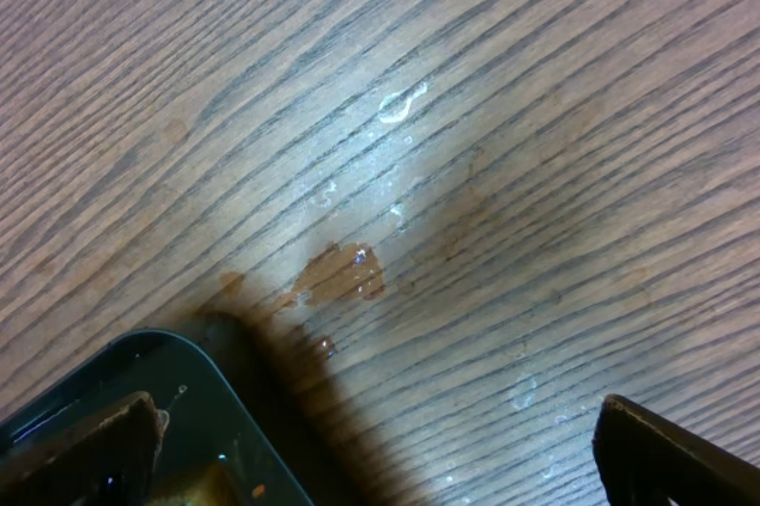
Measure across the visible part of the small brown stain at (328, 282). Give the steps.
True size ≈ 2.1 cm
Endpoints: (325, 251), (330, 301)
Size in the image = √((330 - 325)² + (301 - 251)²) = 50 px
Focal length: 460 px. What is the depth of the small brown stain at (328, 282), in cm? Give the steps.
Distance = focal length · true size / size in the image = 460 · 2.1 / 50 = 19.3 cm
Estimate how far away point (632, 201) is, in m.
0.166
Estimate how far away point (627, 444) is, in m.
0.084
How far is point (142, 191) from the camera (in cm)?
18.6
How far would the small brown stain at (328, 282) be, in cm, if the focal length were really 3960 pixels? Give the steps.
Distance = focal length · true size / size in the image = 3960 · 2.1 / 50 = 166.3 cm
